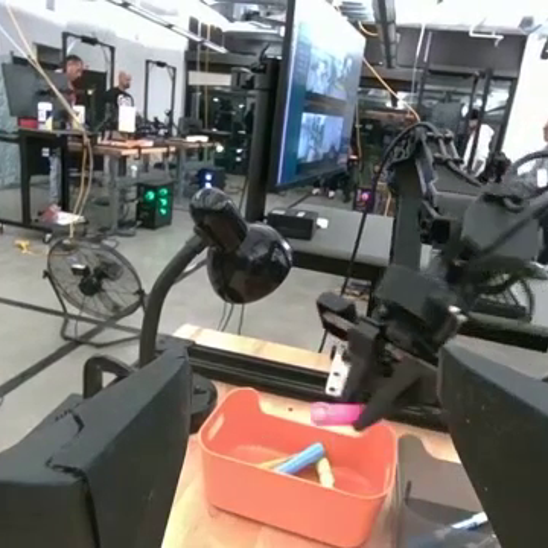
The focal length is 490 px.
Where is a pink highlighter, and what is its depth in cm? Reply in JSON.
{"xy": [328, 413], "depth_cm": 43.4}
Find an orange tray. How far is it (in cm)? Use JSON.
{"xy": [247, 436], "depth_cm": 62.3}
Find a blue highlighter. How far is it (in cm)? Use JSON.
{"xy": [314, 451], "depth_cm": 58.9}
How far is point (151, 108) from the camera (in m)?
6.091
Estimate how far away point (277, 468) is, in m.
0.586
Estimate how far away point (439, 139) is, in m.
0.647
